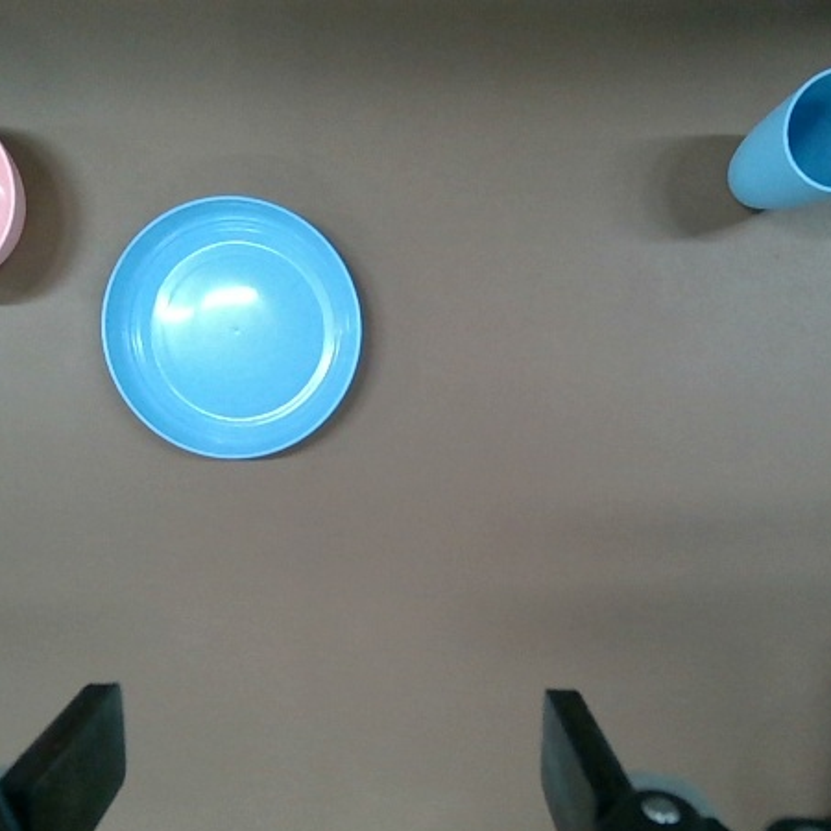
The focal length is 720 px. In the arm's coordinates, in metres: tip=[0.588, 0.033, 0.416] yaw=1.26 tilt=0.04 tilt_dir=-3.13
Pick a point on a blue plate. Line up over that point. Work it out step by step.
Blue plate: at (231, 313)
Spot straight below the gripper: (376, 481)
Offset right in the image ~ -0.111 m
Offset up in the image ~ 0.136 m
Image right, in the arm's axes = (cos(yaw), sin(yaw)) = (cos(1.26), sin(1.26)) = (0.306, 0.952)
Image up, in the arm's axes = (-sin(yaw), cos(yaw)) = (-0.952, 0.306)
Move = offset right * image right + offset up * image up = -0.111 * (0.306, 0.952) + 0.136 * (-0.952, 0.306) = (-0.163, -0.064) m
New position = tip + move = (0.588, 0.033) + (-0.163, -0.064) = (0.425, -0.031) m
Length of the move = sqrt((-0.163)**2 + (-0.064)**2) = 0.175 m
Already lined up (within 0.02 m)? 0.175 >= 0.02, so no
